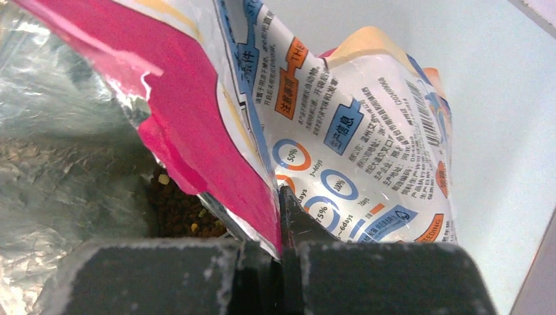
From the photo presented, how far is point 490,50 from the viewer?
0.36m

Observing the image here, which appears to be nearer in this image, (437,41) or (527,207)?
(437,41)

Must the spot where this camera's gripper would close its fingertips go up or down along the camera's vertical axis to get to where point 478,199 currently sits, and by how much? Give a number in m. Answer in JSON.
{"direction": "down", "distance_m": 0.036}

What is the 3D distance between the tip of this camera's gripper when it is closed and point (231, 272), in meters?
0.12

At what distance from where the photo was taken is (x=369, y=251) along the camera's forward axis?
0.110 ft

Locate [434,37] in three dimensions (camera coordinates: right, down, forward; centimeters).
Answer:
(18.8, -14.8, 34.2)

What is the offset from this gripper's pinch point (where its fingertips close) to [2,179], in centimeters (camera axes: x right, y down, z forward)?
(-23.6, 0.0, 8.9)

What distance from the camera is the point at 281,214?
0.10 meters

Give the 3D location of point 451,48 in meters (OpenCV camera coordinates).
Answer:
(0.213, -0.136, 0.348)

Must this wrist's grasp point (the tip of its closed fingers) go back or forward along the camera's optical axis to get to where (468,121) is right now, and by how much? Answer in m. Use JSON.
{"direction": "forward", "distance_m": 0.206}

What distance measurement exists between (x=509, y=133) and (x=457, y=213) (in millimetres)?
130

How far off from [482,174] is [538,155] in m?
0.10

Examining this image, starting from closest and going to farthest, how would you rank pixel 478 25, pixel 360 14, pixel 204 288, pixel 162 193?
pixel 204 288, pixel 162 193, pixel 360 14, pixel 478 25

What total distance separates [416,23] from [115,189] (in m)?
0.38

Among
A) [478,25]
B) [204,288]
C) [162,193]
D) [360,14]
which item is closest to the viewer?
[204,288]

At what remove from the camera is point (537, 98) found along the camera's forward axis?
1.247 ft

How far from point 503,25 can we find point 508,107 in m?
0.11

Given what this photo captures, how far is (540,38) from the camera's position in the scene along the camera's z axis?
38.0cm

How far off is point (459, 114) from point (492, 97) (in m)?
0.06

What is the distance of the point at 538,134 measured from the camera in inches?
15.04

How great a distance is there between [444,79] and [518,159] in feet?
0.52

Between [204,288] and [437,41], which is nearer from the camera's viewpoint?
[204,288]

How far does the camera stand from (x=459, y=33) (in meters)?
0.35

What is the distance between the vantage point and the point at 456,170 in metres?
0.35

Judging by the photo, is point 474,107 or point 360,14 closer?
point 360,14

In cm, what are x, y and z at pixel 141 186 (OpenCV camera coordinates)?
(-13.2, 2.6, 26.5)

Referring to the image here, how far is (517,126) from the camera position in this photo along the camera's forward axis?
1.226 feet
